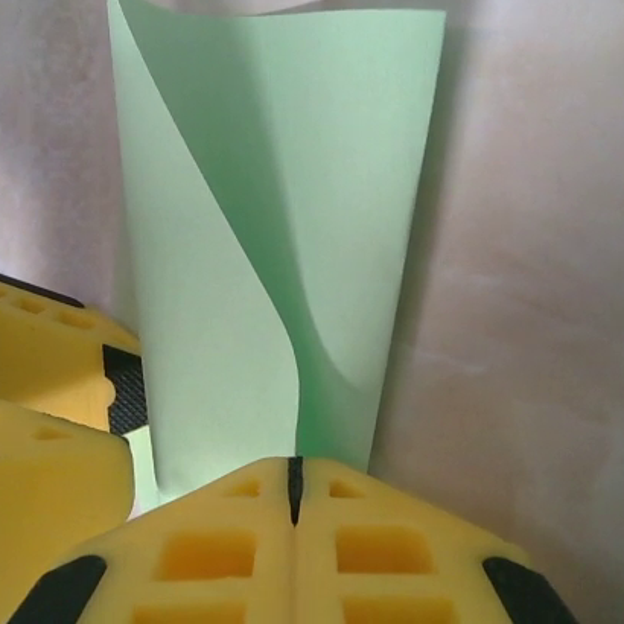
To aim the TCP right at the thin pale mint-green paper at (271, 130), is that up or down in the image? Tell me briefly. Up, in its own frame.
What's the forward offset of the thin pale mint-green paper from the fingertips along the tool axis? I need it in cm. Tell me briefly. 3.5cm or so.
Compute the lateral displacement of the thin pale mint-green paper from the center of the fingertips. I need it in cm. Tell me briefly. For the thin pale mint-green paper: 0.4cm to the left.
